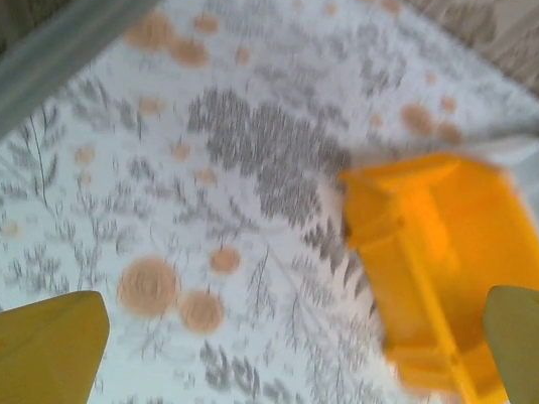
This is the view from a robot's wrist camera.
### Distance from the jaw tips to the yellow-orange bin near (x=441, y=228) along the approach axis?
9.2 inches

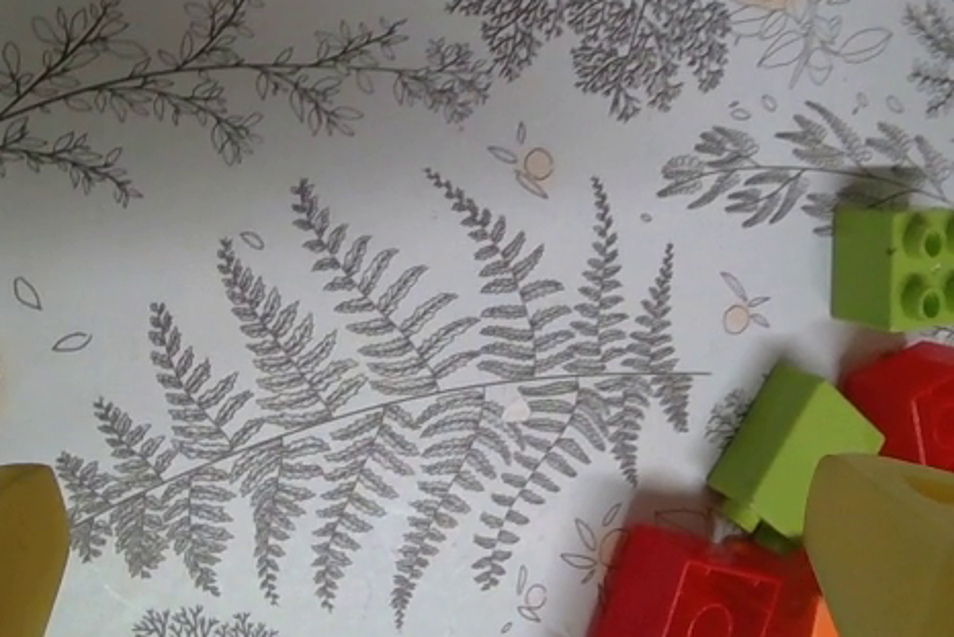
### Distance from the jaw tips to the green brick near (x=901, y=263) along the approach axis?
4.4 inches

